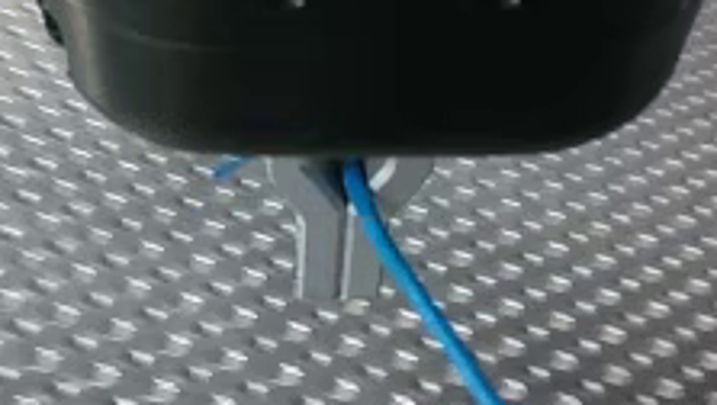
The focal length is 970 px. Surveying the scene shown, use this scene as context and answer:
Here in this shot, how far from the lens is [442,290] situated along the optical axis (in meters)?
0.385

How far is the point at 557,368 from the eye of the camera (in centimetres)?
37.1

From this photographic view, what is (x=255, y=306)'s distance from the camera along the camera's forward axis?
0.356 m

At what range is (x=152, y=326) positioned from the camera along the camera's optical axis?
0.338 metres

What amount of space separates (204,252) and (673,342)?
18.6cm

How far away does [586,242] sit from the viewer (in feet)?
1.396

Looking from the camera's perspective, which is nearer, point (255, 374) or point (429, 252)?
point (255, 374)

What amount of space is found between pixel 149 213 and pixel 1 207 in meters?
0.056

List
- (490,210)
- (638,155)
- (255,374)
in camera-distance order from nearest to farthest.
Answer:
(255,374)
(490,210)
(638,155)

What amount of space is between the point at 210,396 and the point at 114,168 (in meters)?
0.115

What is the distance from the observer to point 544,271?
40.7cm

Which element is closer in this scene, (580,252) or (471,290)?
(471,290)

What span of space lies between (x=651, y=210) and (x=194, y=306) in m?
0.217

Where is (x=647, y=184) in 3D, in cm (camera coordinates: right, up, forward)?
(13.2, 0.8, 46.6)

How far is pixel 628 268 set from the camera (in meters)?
0.420

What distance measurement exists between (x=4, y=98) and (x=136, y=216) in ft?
0.282

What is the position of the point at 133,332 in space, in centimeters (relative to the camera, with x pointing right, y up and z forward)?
(-7.9, -4.6, 33.5)

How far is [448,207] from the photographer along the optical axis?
0.422 meters

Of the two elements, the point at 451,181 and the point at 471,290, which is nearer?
the point at 471,290

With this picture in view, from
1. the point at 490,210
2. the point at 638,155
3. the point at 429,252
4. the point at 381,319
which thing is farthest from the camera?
the point at 638,155

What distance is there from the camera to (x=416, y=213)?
1.361 feet

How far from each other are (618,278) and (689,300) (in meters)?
0.029

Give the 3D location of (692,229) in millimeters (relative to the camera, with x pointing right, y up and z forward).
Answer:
(147, -12, 449)
